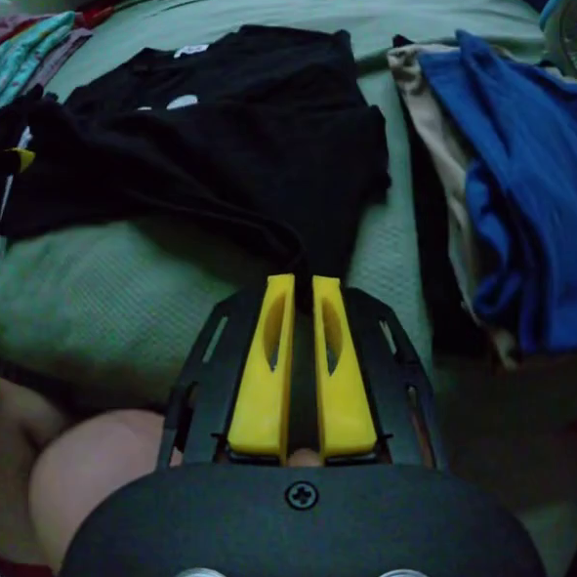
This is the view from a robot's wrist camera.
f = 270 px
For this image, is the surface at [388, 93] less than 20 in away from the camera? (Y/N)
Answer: Y
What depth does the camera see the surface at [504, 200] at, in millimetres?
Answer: 127 mm
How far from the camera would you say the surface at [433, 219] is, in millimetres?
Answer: 190 mm
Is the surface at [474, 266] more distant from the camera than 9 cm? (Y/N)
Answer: Y
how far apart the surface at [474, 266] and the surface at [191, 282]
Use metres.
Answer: 0.209 m
